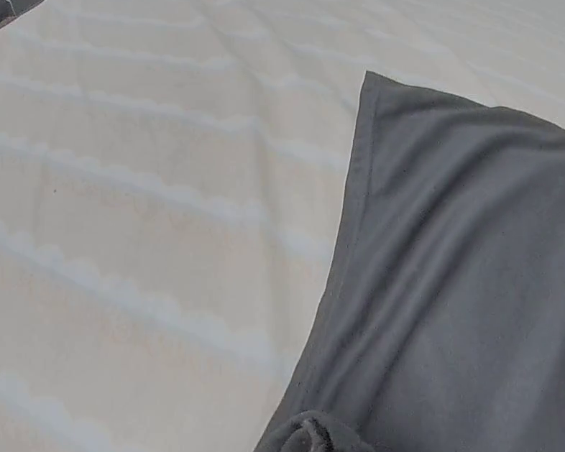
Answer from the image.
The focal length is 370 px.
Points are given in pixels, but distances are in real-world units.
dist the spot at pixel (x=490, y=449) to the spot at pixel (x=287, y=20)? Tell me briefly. Estimated: 44.6 cm.
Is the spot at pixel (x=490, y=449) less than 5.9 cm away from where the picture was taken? No
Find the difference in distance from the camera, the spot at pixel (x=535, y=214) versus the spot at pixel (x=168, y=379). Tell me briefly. Roughly 6.0 cm.
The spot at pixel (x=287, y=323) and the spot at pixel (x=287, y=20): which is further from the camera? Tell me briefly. The spot at pixel (x=287, y=20) is farther.
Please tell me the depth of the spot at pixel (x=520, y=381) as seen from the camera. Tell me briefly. 16.4 cm from the camera.
